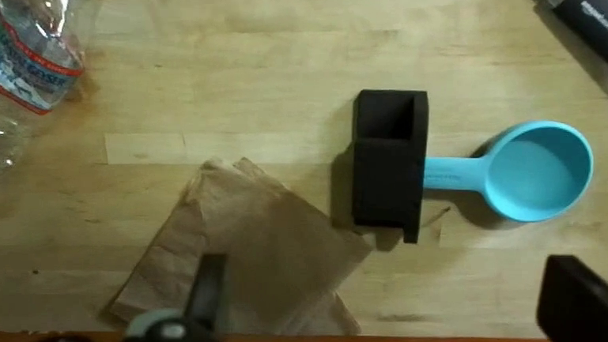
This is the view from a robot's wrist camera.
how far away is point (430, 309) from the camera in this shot Close to 18.3 in.
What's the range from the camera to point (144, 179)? Its depth is about 16.7 in.
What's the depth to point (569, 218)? It's about 17.1 in away.
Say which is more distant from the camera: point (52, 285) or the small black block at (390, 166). Point (52, 285) is farther.
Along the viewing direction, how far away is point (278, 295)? It's 17.8 in away.
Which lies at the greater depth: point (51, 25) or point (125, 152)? That's point (125, 152).
